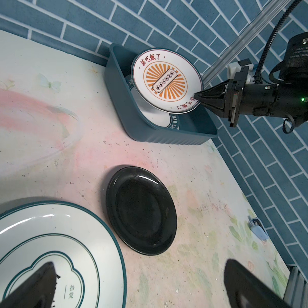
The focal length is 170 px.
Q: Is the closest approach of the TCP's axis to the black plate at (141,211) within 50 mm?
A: Nope.
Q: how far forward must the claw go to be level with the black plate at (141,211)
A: About 185 mm along the axis.
